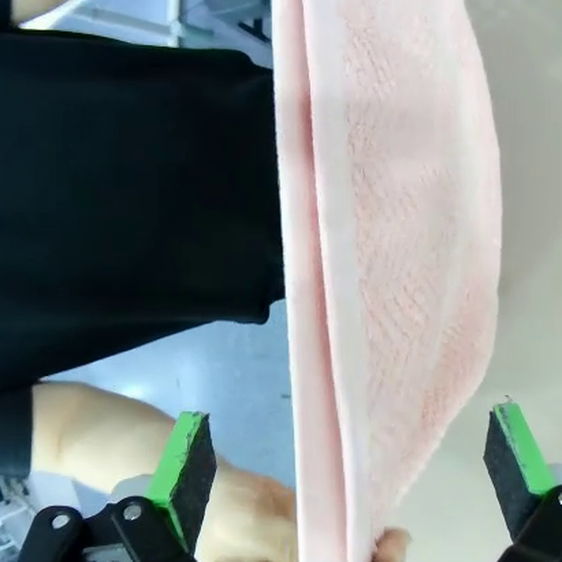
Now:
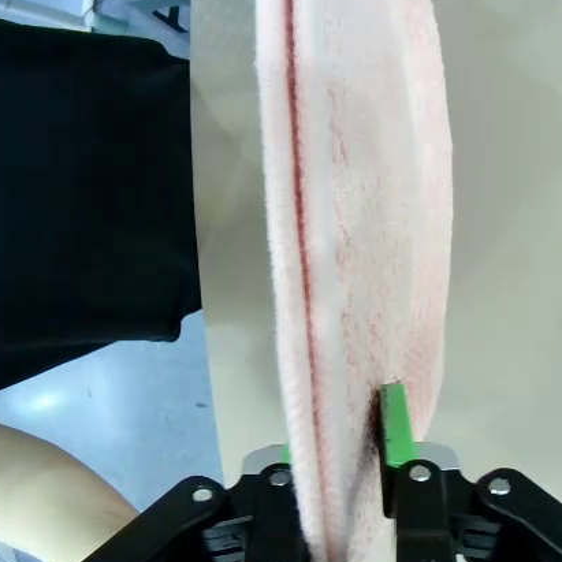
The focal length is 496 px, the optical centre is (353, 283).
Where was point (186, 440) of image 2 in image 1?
[269, 430]
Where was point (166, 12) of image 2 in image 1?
[250, 24]
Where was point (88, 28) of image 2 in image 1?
[175, 37]
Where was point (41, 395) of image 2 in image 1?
[129, 384]
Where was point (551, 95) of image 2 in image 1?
out of view
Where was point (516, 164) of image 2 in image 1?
out of view
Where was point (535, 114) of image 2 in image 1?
out of view
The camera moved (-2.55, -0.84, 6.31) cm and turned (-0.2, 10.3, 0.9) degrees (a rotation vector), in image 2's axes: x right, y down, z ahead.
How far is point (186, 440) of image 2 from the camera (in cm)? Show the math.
In image 1: (269, 430)
Lens distortion: too large to triangulate
Depth ~ 178.5 cm
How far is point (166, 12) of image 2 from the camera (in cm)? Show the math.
In image 1: (250, 24)
Lens distortion: too large to triangulate
Depth ~ 126.9 cm
